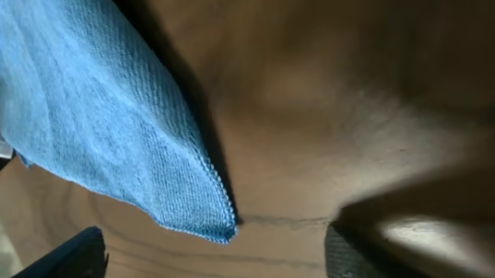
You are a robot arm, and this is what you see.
To line the gripper up with the small white tag, it needs to move 0.212 m left.
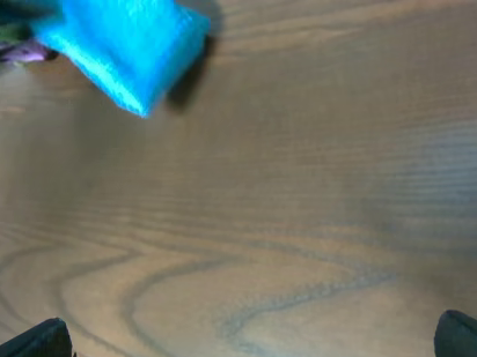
To line the gripper up with the cloth at (130, 41), it needs to move 0.098 m left.
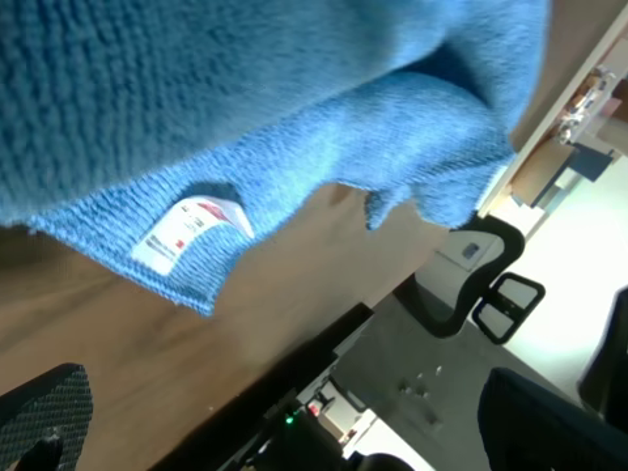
To line the gripper up with the white tag, it needs to move 0.025 m left.
